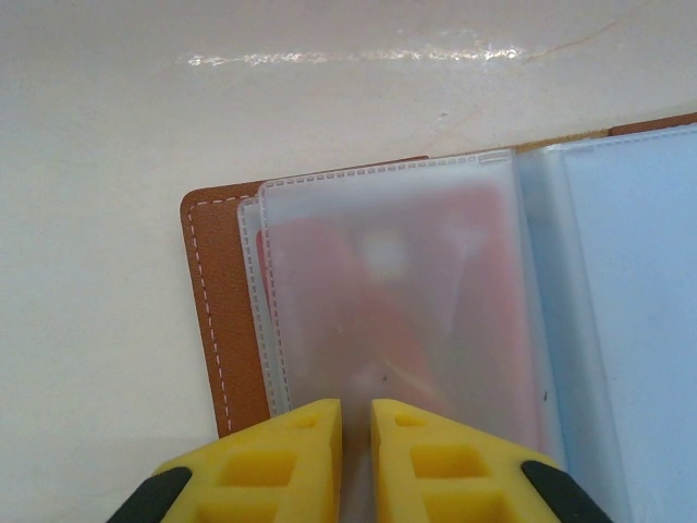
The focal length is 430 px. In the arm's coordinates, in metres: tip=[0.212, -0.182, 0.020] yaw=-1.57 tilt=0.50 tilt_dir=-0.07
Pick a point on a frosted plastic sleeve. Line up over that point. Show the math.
Frosted plastic sleeve: at (392, 294)
Where the gripper would land: (356, 420)
Gap right in the picture ≈ 0.008 m
Gap up in the picture ≈ 0.028 m
Picture right, in the arm's axes = (cos(yaw), sin(yaw)) = (cos(-1.57), sin(-1.57)) = (0.001, -1.000)
Picture up, in the arm's axes = (-sin(yaw), cos(yaw)) = (1.000, 0.001)
Move = gap right × picture right + gap up × picture up = 0.008 × (0.001, -1.000) + 0.028 × (1.000, 0.001) = (0.028, -0.008) m
New position = tip + move = (0.212, -0.182) + (0.028, -0.008) = (0.240, -0.190) m
Length of the move = √(0.028² + (-0.008)²) = 0.029 m
Already lined up (within 0.02 m)? 0.029 ≥ 0.02, so no
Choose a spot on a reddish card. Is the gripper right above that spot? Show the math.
Reddish card: at (436, 262)
Where the gripper would land: (356, 420)
Gap right in the picture ≈ 0.017 m
Gap up in the picture ≈ 0.034 m
Picture right, in the arm's axes = (cos(yaw), sin(yaw)) = (cos(-1.57), sin(-1.57)) = (0.001, -1.000)
Picture up, in the arm's axes = (-sin(yaw), cos(yaw)) = (1.000, 0.001)
Move = gap right × picture right + gap up × picture up = 0.017 × (0.001, -1.000) + 0.034 × (1.000, 0.001) = (0.034, -0.017) m
New position = tip + move = (0.212, -0.182) + (0.034, -0.017) = (0.246, -0.199) m
Length of the move = √(0.034² + (-0.017)²) = 0.038 m
Lined up (within 0.02 m)? 0.038 ≥ 0.02, so no
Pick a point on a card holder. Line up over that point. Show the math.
Card holder: at (212, 316)
Where the gripper would land: (356, 420)
Gap right in the picture ≈ -0.032 m
Gap up in the picture ≈ 0.023 m
Picture right, in the arm's axes = (cos(yaw), sin(yaw)) = (cos(-1.57), sin(-1.57)) = (0.001, -1.000)
Picture up, in the arm's axes = (-sin(yaw), cos(yaw)) = (1.000, 0.001)
Move = gap right × picture right + gap up × picture up = -0.032 × (0.001, -1.000) + 0.023 × (1.000, 0.001) = (0.023, 0.032) m
New position = tip + move = (0.212, -0.182) + (0.023, 0.032) = (0.235, -0.150) m
Length of the move = √(0.023² + 0.032²) = 0.039 m
Already lined up (within 0.02 m)? 0.039 ≥ 0.02, so no
